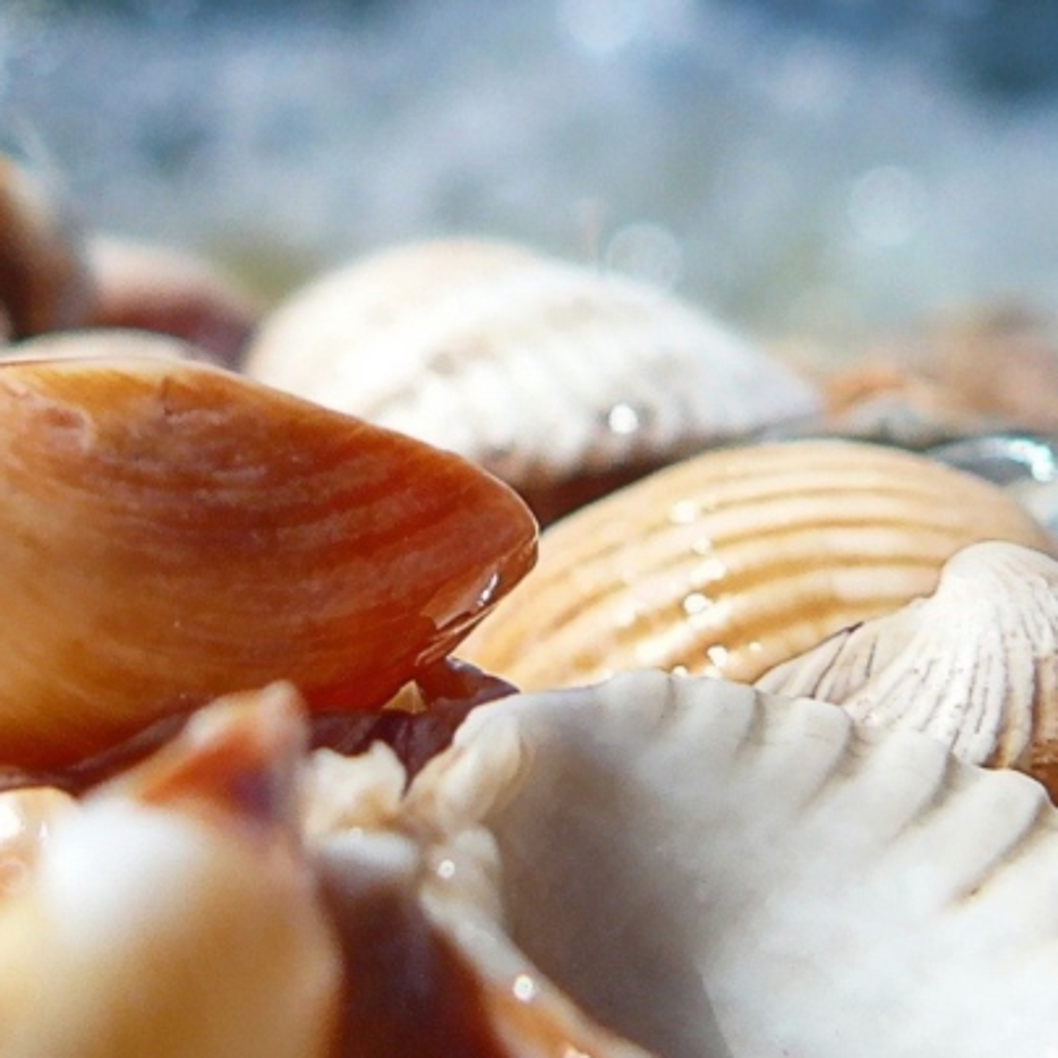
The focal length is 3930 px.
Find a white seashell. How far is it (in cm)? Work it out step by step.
Location: (523, 364)
Endpoints: (262, 327), (816, 406)
Size in the image = sqrt((816 - 262)^2 + (406 - 327)^2) = 560 px
True size ≈ 2.7 cm
Distance from the camera = focal length * true size / size in the image = 3930 * 2.7 / 560 = 18.9 cm
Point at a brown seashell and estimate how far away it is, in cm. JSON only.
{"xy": [48, 552], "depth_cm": 12.2}
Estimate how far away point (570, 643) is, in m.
0.147
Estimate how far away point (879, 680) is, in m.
0.138
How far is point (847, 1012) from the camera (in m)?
0.119
